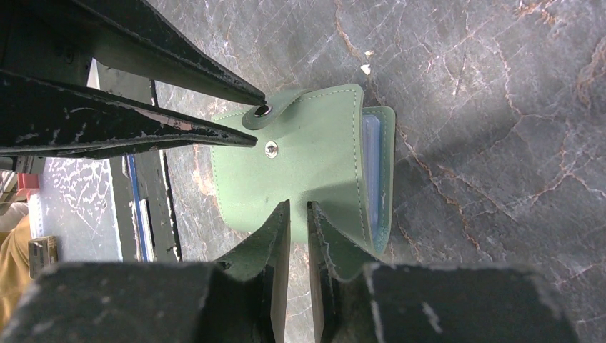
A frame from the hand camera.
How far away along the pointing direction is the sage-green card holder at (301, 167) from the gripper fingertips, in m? Estimated 0.017 m.
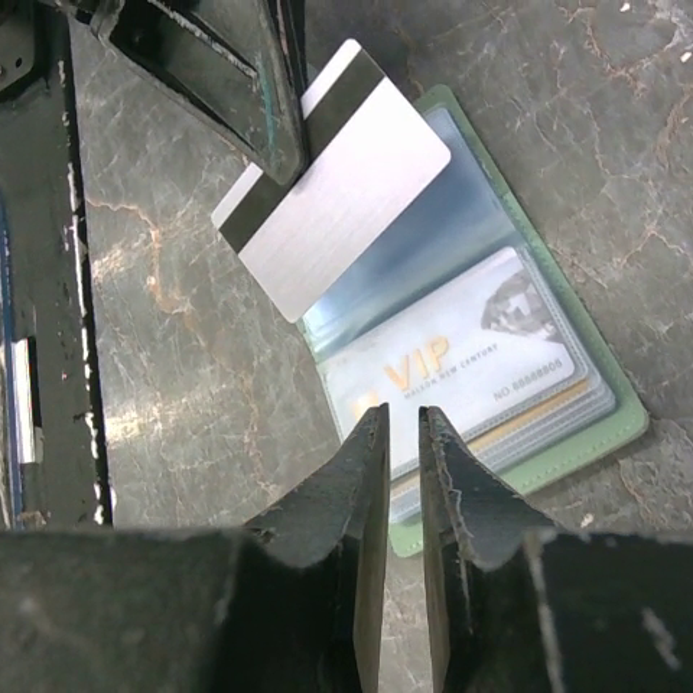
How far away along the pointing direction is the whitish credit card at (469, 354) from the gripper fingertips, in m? Estimated 0.054 m.
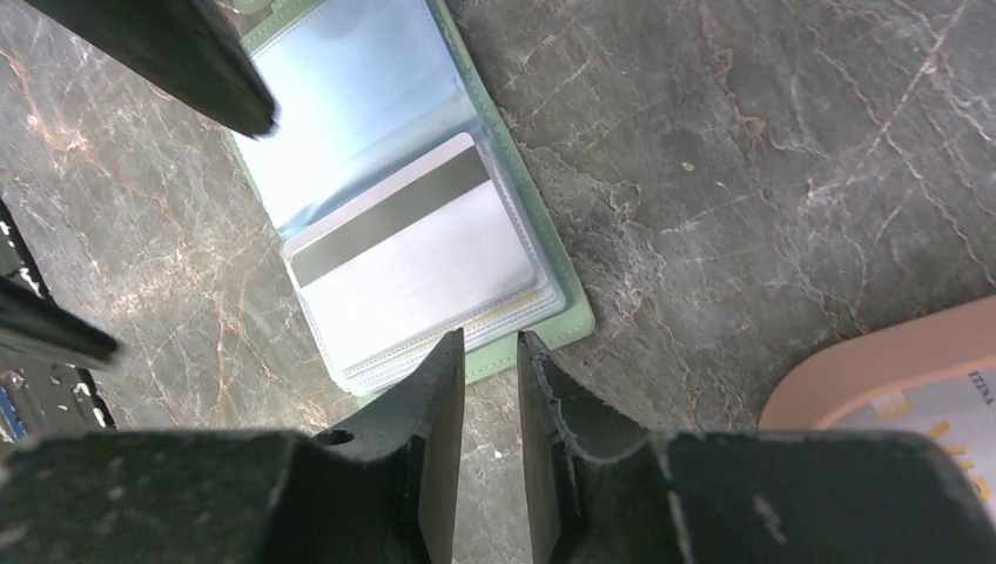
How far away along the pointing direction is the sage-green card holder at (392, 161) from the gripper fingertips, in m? Estimated 0.067 m.
